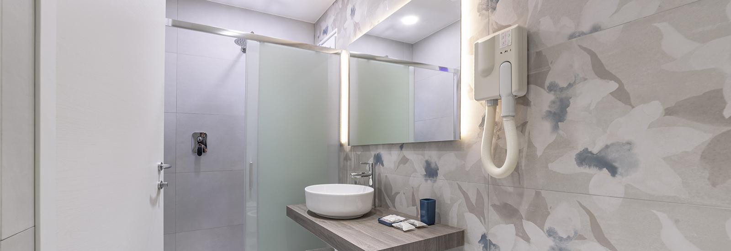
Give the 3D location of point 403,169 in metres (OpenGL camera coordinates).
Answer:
(0.20, -0.24, -1.72)

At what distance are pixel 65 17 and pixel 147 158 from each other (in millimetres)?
857

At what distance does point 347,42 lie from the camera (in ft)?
8.23

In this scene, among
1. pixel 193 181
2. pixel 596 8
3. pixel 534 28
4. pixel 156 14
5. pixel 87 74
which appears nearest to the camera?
pixel 87 74

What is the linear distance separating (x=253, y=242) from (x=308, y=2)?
1.93m

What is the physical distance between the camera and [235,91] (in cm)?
283

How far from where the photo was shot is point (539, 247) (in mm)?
1032

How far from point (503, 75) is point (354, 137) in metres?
1.35

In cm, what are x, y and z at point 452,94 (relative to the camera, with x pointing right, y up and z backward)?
(38, 14, -141)

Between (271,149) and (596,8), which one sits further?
(271,149)

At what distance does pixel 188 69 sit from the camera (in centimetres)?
263

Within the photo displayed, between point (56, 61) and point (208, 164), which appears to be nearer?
point (56, 61)

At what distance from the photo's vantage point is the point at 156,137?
1.48m

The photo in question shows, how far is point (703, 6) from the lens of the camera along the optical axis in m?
0.73

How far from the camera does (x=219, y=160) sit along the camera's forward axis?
274 centimetres

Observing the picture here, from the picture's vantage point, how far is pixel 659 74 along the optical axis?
31.1 inches

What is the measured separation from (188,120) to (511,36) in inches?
98.1

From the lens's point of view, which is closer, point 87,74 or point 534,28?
point 87,74

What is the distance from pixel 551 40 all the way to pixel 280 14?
97.9 inches

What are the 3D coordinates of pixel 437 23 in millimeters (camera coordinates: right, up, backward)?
(342, 488, -1537)

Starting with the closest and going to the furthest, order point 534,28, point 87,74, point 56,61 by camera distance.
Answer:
point 56,61
point 87,74
point 534,28

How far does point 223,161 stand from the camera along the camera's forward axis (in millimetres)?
2756

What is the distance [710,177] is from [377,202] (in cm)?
145
